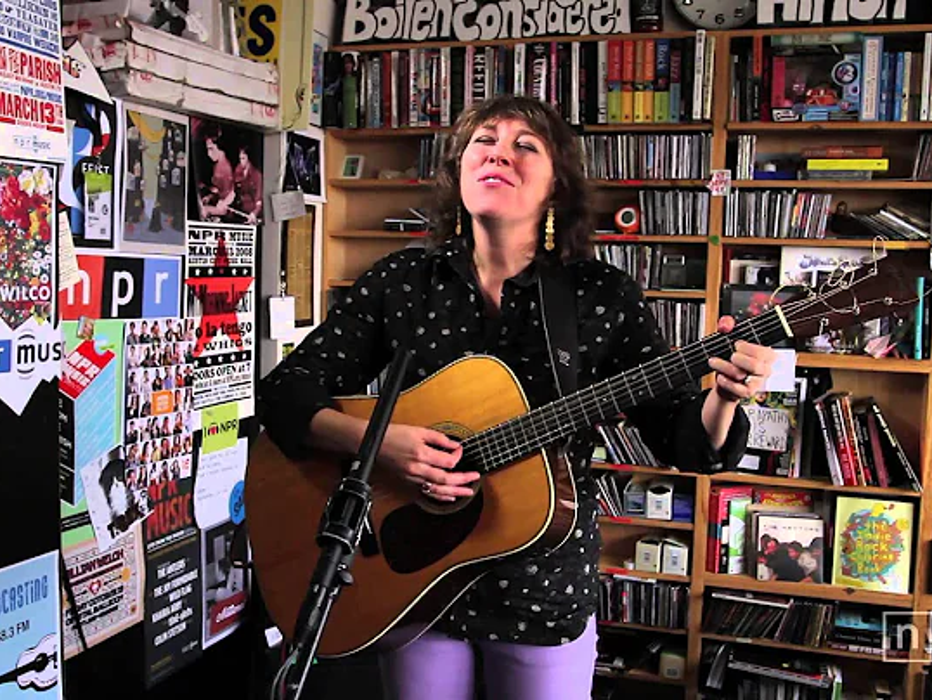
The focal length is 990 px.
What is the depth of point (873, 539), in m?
3.150
